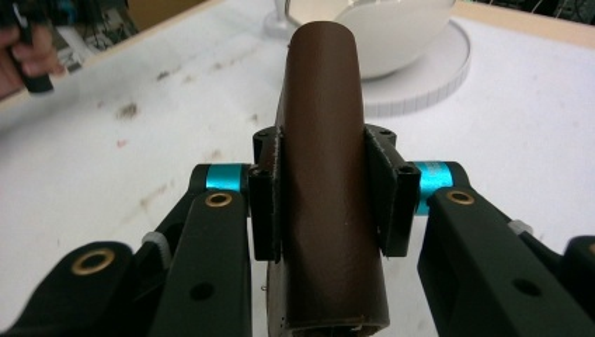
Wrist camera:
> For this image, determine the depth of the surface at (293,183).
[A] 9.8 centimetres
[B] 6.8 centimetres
A
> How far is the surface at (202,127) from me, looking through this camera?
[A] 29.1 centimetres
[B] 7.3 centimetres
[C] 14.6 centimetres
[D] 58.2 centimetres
A
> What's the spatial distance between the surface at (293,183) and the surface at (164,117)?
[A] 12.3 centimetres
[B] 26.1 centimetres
B
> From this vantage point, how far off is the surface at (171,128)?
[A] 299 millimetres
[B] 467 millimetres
A
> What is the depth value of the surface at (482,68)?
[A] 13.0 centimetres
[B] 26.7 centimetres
B
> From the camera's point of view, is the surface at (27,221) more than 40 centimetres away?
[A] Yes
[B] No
B
